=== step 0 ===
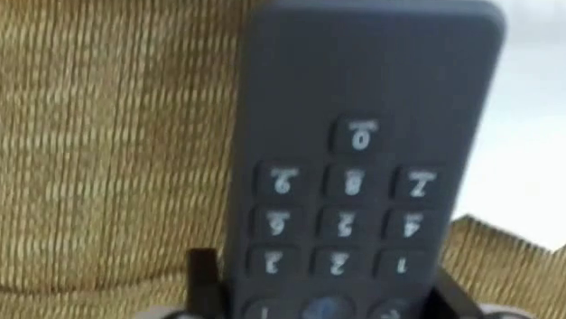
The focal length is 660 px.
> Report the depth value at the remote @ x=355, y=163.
In this image, the depth of the remote @ x=355, y=163 is roughly 13.1 cm.
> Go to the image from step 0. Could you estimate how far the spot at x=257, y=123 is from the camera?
The spot at x=257, y=123 appears at a camera distance of 12.5 cm.
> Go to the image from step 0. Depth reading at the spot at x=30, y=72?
The distance from the camera to the spot at x=30, y=72 comes out to 26.7 cm.
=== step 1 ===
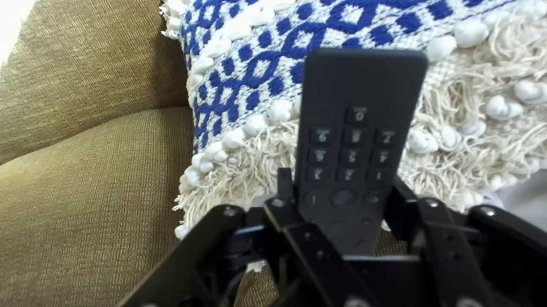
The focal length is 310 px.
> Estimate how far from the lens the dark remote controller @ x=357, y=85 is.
The range from the camera to the dark remote controller @ x=357, y=85 is 11.9 cm.
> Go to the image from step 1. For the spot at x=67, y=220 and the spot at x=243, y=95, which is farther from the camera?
Seen from the camera, of the spot at x=67, y=220 and the spot at x=243, y=95 the further one is the spot at x=67, y=220.
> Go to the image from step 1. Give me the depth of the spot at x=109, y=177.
By my estimate, the spot at x=109, y=177 is 45.3 cm from the camera.
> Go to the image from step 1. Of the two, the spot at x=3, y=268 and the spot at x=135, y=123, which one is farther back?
Comparing the spot at x=135, y=123 and the spot at x=3, y=268, the more distant object is the spot at x=135, y=123.
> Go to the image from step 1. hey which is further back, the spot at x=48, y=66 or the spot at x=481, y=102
Depth comparison of the spot at x=48, y=66 and the spot at x=481, y=102: the farther is the spot at x=48, y=66.
